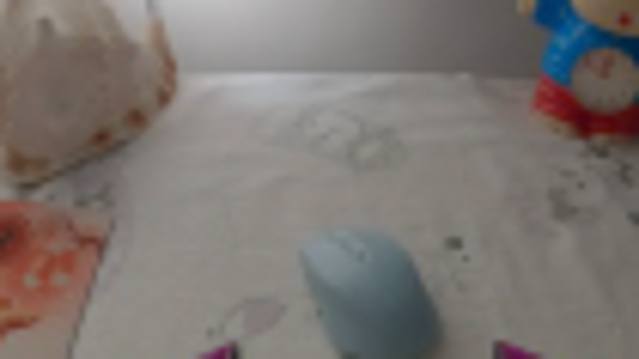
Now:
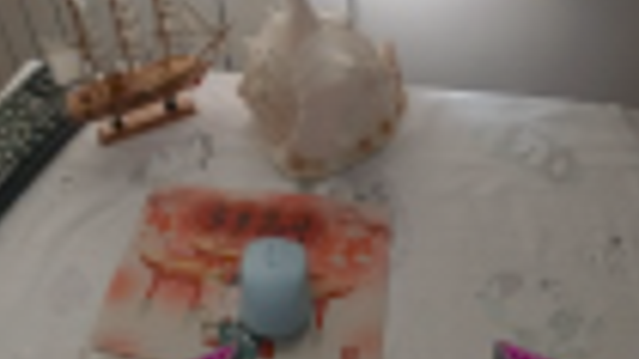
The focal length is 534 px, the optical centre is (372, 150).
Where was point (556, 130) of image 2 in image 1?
[374, 107]
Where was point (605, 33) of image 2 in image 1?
[464, 9]
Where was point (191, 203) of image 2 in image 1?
out of view
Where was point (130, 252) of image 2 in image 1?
out of view
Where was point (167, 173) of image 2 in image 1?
out of view
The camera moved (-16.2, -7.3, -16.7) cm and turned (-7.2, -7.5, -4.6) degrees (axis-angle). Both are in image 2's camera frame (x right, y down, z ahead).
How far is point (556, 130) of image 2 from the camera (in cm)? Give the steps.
In image 1: (374, 107)
Lens distortion: too large to triangulate
Depth by eye ≈ 64.9 cm
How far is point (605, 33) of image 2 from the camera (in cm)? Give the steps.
In image 1: (464, 9)
Lens distortion: too large to triangulate
Depth by eye ≈ 86.0 cm
